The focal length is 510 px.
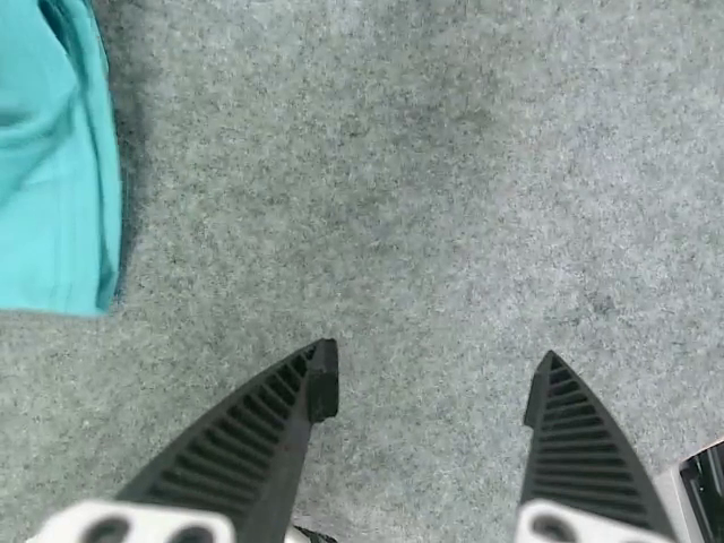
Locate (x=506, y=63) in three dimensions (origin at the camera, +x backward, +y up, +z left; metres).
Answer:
(-0.282, 0.115, -0.073)

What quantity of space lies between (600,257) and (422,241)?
4.19 inches

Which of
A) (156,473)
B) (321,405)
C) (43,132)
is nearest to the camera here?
(156,473)

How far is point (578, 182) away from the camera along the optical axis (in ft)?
0.958

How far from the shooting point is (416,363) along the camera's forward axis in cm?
27.4

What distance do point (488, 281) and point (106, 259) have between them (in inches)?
7.66

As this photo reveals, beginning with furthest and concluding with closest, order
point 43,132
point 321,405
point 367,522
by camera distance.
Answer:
point 367,522, point 43,132, point 321,405

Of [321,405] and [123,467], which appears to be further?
[123,467]

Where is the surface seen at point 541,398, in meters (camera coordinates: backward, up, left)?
(-0.109, -0.027, -0.036)

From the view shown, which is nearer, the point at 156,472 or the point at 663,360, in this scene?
the point at 156,472

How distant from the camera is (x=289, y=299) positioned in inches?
10.35

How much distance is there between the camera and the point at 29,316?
243 millimetres

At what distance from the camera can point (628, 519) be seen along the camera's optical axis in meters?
0.078

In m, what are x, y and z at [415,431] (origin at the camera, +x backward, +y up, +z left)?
(-0.274, -0.086, -0.023)

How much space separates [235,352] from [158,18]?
168 millimetres

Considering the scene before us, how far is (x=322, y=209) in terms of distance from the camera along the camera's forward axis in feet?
0.875

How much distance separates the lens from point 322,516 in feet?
0.875

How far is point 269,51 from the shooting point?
0.852ft

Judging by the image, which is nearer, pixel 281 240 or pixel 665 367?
pixel 281 240

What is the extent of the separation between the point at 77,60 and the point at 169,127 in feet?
0.152

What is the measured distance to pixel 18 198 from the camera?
0.238 m

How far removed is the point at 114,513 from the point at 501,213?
247 millimetres

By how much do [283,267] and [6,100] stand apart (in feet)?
0.479
